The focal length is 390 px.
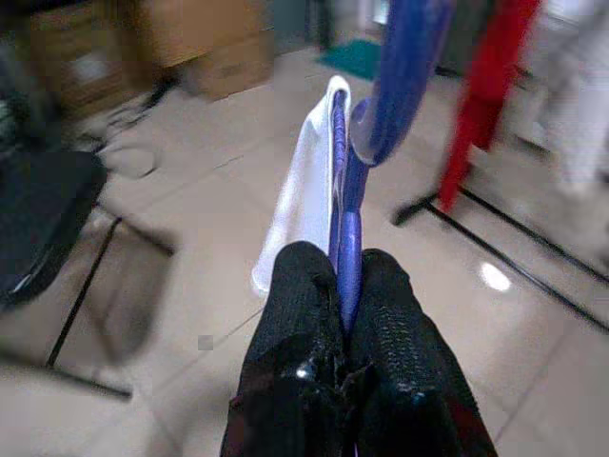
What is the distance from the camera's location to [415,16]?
5.5cm

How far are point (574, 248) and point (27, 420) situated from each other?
138.0 centimetres

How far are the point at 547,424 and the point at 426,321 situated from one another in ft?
2.996

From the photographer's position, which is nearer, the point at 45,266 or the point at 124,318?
the point at 45,266

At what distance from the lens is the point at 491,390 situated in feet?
2.609

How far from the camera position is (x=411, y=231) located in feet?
3.515

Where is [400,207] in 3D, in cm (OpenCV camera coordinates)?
(29.6, -5.2, 113.9)

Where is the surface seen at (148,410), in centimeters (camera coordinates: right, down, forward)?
(-33.1, 40.6, 82.9)

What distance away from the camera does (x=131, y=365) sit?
0.896 meters

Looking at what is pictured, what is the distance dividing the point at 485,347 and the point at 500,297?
0.140 meters

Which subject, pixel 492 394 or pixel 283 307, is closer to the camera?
pixel 283 307

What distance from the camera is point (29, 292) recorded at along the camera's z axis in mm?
619

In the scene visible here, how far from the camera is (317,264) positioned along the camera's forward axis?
0.078 meters

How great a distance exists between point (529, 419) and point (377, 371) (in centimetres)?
90.9

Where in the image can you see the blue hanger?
(400, 67)

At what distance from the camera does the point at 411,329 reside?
0.213ft

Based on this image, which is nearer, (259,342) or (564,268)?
(259,342)

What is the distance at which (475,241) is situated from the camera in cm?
102.6
